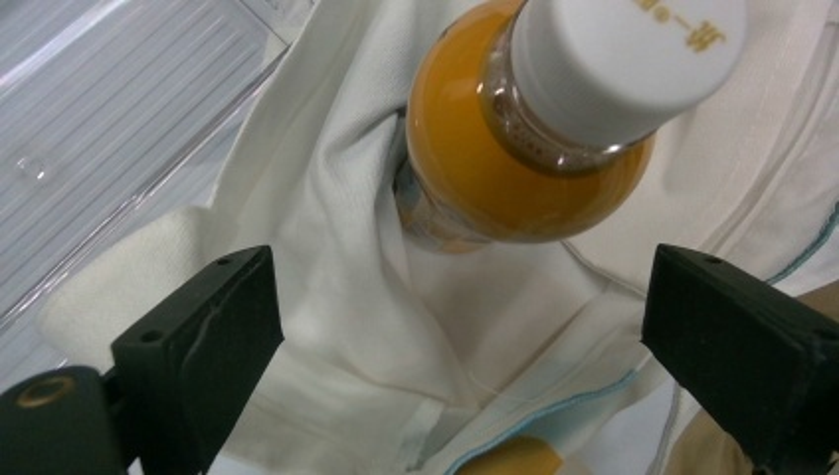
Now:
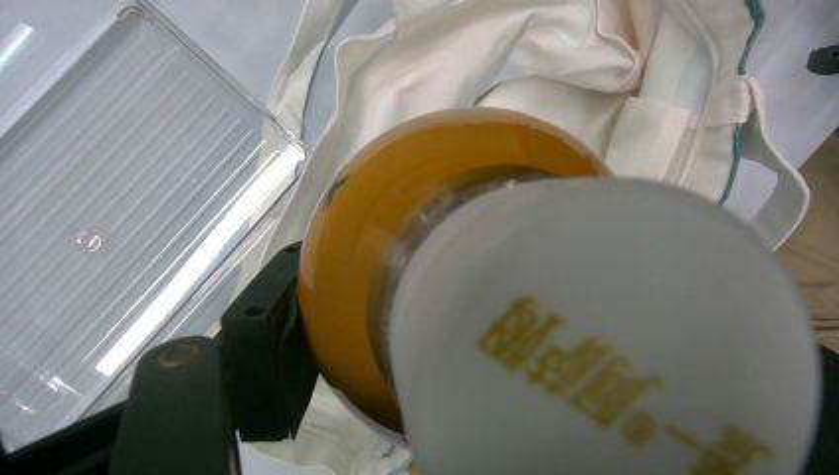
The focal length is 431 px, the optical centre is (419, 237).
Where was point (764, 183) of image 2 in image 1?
out of view
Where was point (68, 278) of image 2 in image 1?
[2, 216]
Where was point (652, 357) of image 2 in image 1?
out of view
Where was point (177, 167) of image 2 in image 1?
[157, 85]
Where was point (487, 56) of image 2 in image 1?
out of view
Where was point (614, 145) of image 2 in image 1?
hidden
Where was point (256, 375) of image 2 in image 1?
on the gripper
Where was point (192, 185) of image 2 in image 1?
[174, 107]
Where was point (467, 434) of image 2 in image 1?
out of view
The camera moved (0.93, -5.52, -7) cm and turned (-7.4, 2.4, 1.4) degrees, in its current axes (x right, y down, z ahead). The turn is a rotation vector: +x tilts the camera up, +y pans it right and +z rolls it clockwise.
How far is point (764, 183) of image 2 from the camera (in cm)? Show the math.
Same point in image 1: out of view, so can't triangulate
Depth by eye ~ 31.9 cm
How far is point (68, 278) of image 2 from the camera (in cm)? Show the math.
Same point in image 1: (2, 216)
Lens distortion: small
Corrected for the turn = (2, 216) rotated by (7.4, -2.4, -1.4) degrees = (-42, 168)
Disparity in x = -42 - 68 = -110 px
Pixels from centre = -42 - 419 = -461 px
Depth = (focal length * move right - pixels from centre * move ahead) / disparity = (431 * 0.93 - (-461) * (-7)) / (-110) = (400.83 - 3227) / (-110) = -2826.17 / (-110) = 25.7 cm
